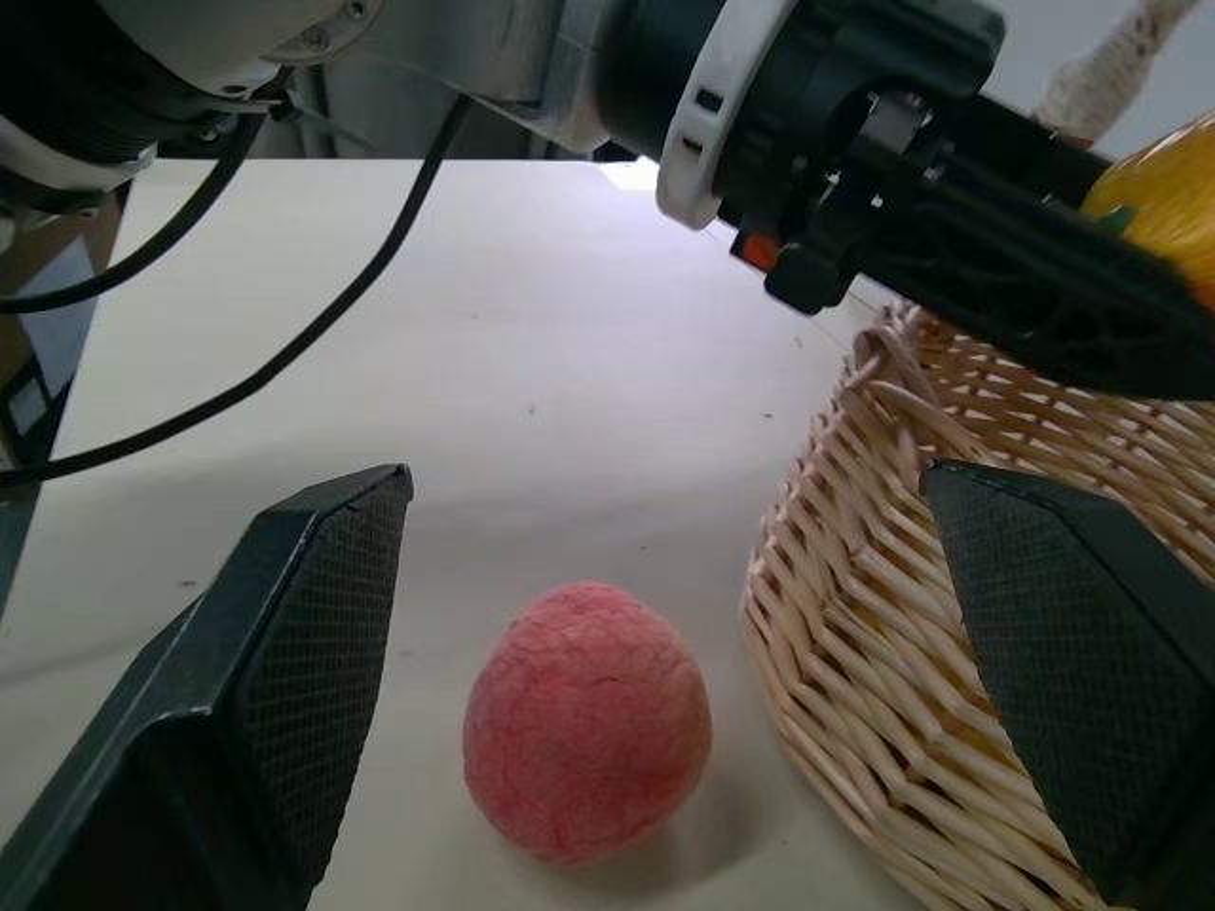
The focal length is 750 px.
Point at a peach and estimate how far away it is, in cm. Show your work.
Location: (585, 722)
Endpoints: (515, 841), (660, 616)
Size in the image = sqrt((660 - 515)^2 + (841 - 616)^2) = 268 px
Actual size ≈ 5.9 cm
Distance from the camera = focal length * actual size / size in the image = 750 * 5.9 / 268 = 16.5 cm
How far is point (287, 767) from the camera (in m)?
0.064
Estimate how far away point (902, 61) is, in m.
0.127
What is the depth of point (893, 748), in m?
0.172
